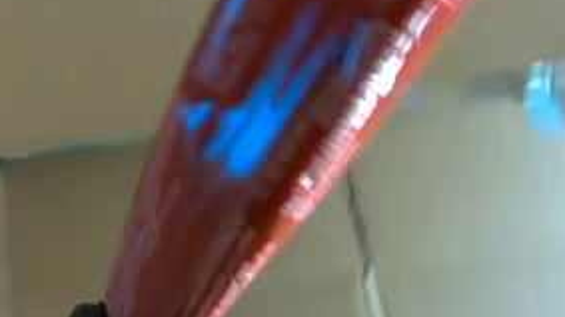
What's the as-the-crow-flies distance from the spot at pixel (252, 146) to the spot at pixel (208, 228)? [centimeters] 1 centimeter.
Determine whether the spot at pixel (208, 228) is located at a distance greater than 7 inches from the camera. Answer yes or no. No.
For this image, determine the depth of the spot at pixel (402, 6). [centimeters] 7 centimeters.
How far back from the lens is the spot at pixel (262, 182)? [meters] 0.08 meters.
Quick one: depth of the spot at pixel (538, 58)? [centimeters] 78 centimeters.
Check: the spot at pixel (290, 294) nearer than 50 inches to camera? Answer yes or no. Yes.
